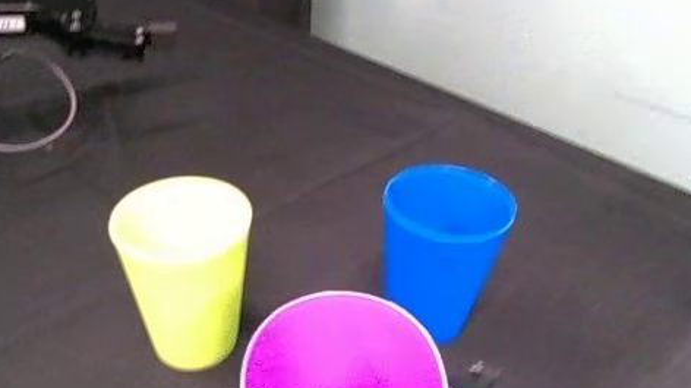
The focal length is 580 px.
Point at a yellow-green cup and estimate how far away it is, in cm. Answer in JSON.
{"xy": [179, 230], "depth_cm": 29.4}
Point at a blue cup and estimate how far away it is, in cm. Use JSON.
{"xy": [450, 215], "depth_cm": 32.1}
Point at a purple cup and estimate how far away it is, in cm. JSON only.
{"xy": [343, 374], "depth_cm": 18.6}
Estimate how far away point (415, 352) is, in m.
0.17
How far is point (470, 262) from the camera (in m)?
0.27
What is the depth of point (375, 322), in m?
0.17
